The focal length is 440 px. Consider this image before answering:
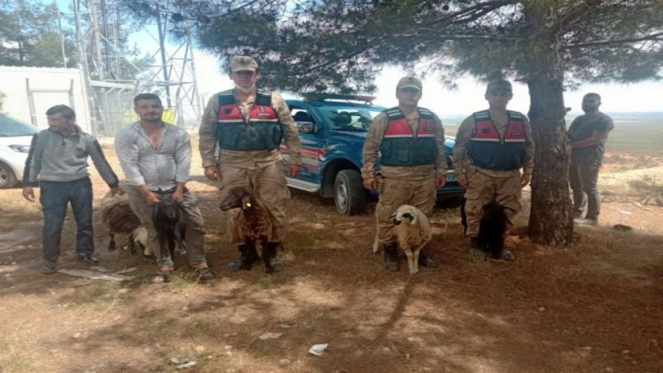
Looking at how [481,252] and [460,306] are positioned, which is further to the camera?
[481,252]

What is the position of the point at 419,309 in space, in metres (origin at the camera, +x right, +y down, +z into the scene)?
(0.67, 0.94, 3.34)

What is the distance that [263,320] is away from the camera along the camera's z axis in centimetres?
321

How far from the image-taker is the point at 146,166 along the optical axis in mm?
3803

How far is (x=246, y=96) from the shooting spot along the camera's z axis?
3990mm

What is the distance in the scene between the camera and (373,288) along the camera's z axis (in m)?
3.75

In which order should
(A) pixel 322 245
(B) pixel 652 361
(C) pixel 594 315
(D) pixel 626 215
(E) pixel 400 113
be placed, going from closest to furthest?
1. (B) pixel 652 361
2. (C) pixel 594 315
3. (E) pixel 400 113
4. (A) pixel 322 245
5. (D) pixel 626 215

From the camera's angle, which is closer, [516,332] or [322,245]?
[516,332]

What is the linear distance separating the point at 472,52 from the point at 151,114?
9.93ft

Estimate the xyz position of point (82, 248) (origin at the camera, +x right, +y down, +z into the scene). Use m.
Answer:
(-2.60, 0.64, 4.54)

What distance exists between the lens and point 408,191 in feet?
13.4

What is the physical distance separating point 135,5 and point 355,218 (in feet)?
11.8

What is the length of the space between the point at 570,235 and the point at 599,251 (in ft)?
0.95

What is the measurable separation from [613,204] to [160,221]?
721 cm

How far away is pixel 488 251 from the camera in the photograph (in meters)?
4.31

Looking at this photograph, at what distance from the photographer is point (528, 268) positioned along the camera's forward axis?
400cm

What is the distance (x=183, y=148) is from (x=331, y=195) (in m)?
3.10

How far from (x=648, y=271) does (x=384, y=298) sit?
243 cm

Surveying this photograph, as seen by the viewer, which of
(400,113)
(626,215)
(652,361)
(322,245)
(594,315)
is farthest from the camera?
(626,215)

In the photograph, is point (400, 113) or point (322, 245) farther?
point (322, 245)

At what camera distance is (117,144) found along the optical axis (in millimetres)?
3740

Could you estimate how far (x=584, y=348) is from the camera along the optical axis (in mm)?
2746

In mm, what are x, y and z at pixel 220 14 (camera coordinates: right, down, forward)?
(-1066, -1652, 4180)
